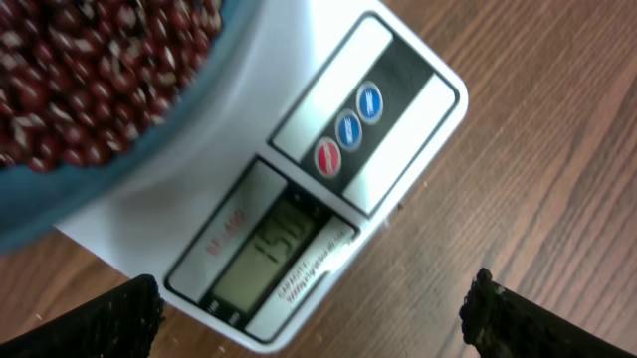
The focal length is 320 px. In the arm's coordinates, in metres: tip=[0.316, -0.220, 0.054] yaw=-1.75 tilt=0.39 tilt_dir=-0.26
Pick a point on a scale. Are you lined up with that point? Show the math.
Scale: at (246, 215)
Where the gripper would land: (314, 251)
Gap right in the image ≈ -0.029 m
Gap up in the image ≈ 0.016 m
Image right, in the arm's axes = (cos(yaw), sin(yaw)) = (cos(-1.75), sin(-1.75)) = (-0.178, -0.984)
Image up, in the arm's axes = (-sin(yaw), cos(yaw)) = (0.984, -0.178)
Move = gap right · image right + gap up · image up = -0.029 · (-0.178, -0.984) + 0.016 · (0.984, -0.178) = (0.021, 0.026) m
New position = tip + move = (0.316, -0.220) + (0.021, 0.026) = (0.337, -0.194) m
Distance to move = √(0.021² + 0.026²) = 0.033 m
Lined up (within 0.02 m)? 0.033 ≥ 0.02, so no
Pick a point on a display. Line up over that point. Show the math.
Display: at (284, 230)
Where the gripper would land: (314, 251)
Gap right in the image ≈ -0.014 m
Gap up in the image ≈ 0.010 m
Image right, in the arm's axes = (cos(yaw), sin(yaw)) = (cos(-1.75), sin(-1.75)) = (-0.178, -0.984)
Image up, in the arm's axes = (-sin(yaw), cos(yaw)) = (0.984, -0.178)
Move = gap right · image right + gap up · image up = -0.014 · (-0.178, -0.984) + 0.010 · (0.984, -0.178) = (0.012, 0.012) m
New position = tip + move = (0.316, -0.220) + (0.012, 0.012) = (0.328, -0.208) m
Distance to move = √(0.012² + 0.012²) = 0.017 m
Lined up before moving (within 0.02 m)? 0.017 < 0.02, so yes
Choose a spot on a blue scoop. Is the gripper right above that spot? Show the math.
Blue scoop: at (41, 198)
Where the gripper would land: (314, 251)
Gap right in the image ≈ -0.084 m
Gap up in the image ≈ 0.027 m
Image right, in the arm's axes = (cos(yaw), sin(yaw)) = (cos(-1.75), sin(-1.75)) = (-0.178, -0.984)
Image up, in the arm's axes = (-sin(yaw), cos(yaw)) = (0.984, -0.178)
Move = gap right · image right + gap up · image up = -0.084 · (-0.178, -0.984) + 0.027 · (0.984, -0.178) = (0.042, 0.078) m
New position = tip + move = (0.316, -0.220) + (0.042, 0.078) = (0.358, -0.142) m
Distance to move = √(0.042² + 0.078²) = 0.089 m
Lined up (within 0.02 m)? 0.089 ≥ 0.02, so no
